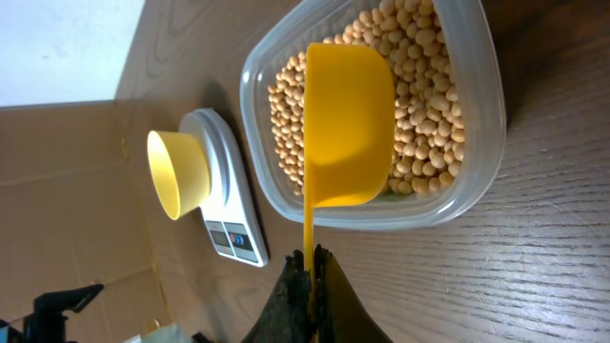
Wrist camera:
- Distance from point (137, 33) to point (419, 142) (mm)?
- Approx. 708 mm
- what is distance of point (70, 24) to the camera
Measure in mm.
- Approx. 596 mm
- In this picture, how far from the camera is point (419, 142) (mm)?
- Approx. 153 mm
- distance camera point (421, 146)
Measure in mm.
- Approx. 150 mm
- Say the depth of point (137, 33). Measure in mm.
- Approx. 657 mm
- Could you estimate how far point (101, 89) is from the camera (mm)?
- Approx. 961 mm
